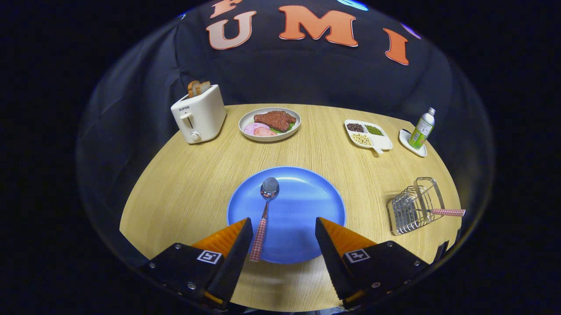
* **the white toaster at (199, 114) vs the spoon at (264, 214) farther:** the white toaster
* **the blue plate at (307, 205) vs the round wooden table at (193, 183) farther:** the round wooden table
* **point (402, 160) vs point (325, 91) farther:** point (325, 91)
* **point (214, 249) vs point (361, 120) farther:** point (361, 120)
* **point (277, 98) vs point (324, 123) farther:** point (277, 98)
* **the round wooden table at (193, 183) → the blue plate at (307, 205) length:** 26.8 cm
